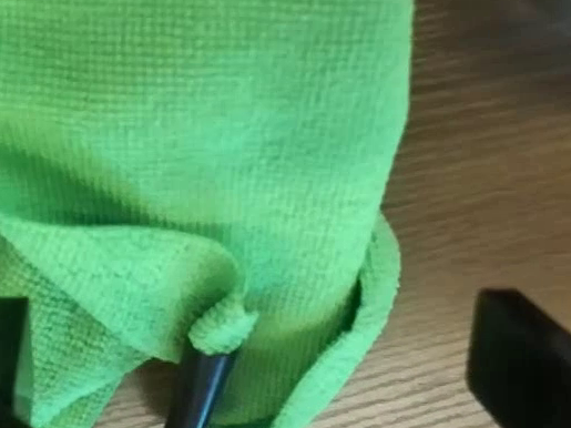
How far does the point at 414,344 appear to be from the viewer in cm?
27.0

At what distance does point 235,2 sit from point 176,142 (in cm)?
3.2

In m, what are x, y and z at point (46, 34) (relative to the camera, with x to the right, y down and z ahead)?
(-0.052, -0.039, 0.172)

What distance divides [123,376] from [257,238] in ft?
0.199

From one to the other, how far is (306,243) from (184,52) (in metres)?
0.053

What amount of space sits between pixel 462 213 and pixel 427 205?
12 mm

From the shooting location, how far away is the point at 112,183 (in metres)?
0.181

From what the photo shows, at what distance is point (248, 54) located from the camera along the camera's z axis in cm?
17.3

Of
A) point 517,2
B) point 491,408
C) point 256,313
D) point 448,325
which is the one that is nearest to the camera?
point 491,408

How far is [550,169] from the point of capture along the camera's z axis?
258mm

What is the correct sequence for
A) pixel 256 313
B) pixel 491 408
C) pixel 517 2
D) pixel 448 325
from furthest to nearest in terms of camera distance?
pixel 448 325
pixel 517 2
pixel 256 313
pixel 491 408

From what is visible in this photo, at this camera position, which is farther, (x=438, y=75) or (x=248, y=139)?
(x=438, y=75)

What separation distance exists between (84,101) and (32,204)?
1.10 inches

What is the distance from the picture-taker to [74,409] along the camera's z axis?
0.219 meters

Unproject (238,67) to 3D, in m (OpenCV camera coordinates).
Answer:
(-0.010, -0.031, 0.173)

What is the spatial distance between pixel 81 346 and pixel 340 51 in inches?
3.78

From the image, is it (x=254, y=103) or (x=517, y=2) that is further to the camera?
(x=517, y=2)

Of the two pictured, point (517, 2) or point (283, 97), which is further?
point (517, 2)

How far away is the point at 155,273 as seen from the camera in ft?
0.616

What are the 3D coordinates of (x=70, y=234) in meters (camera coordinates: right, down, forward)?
(-0.048, 0.005, 0.178)

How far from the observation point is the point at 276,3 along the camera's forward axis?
0.563 feet

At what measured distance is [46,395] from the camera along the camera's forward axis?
205mm

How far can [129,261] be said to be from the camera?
0.184 metres
